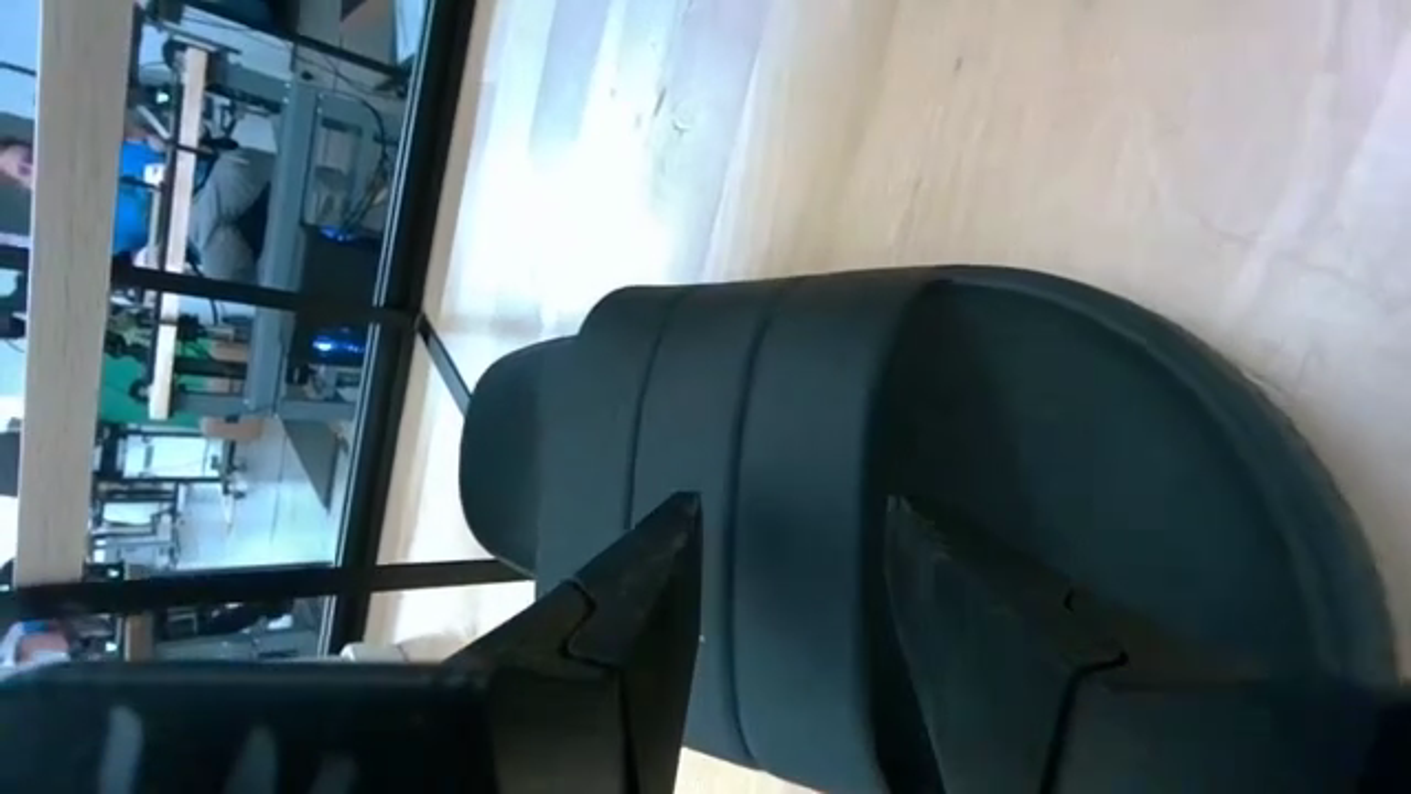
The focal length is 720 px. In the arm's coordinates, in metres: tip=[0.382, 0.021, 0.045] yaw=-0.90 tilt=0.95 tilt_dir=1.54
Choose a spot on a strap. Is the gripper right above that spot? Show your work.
Strap: at (796, 442)
Going straight down, the gripper lands at: (777, 529)
Error right in the picture: about 0.004 m
Error up in the picture: about 0.013 m
Picture right, in the arm's axes = (cos(yaw), sin(yaw)) = (cos(-0.90), sin(-0.90)) = (0.622, -0.783)
Picture up, in the arm's axes = (-sin(yaw), cos(yaw)) = (0.783, 0.622)
Move = error right * picture right + error up * picture up = 0.004 * (0.622, -0.783) + 0.013 * (0.783, 0.622) = (0.013, 0.005) m
New position = tip + move = (0.382, 0.021) + (0.013, 0.005) = (0.395, 0.026) m
Distance to move = sqrt(0.013^2 + 0.005^2) = 0.014 m
Lined up (within 0.02 m)? 0.014 < 0.02, so yes
